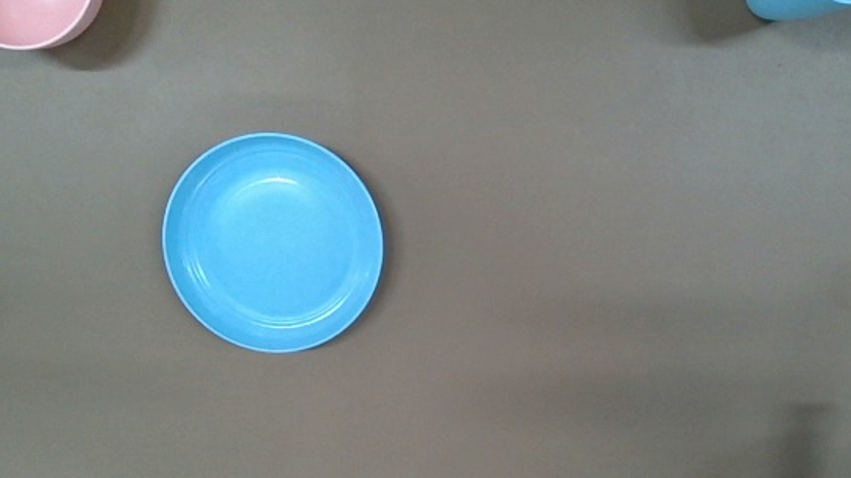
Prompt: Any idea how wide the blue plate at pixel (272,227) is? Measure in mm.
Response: Around 196 mm across.

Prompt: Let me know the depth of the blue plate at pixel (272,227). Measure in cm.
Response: The camera is 55.4 cm from the blue plate at pixel (272,227).

